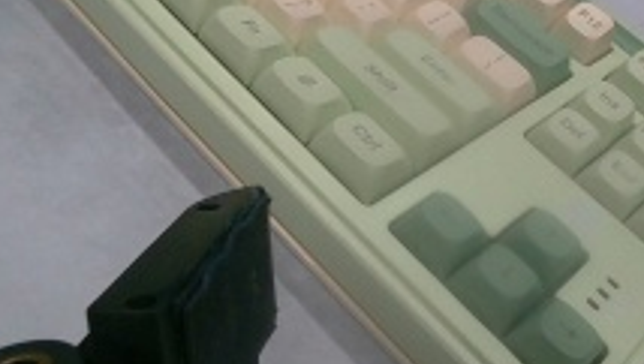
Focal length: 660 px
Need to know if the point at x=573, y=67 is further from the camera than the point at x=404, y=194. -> Yep.
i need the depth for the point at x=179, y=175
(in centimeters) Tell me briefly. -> 18.3cm.
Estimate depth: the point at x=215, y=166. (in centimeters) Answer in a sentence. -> Its depth is about 18.4cm.
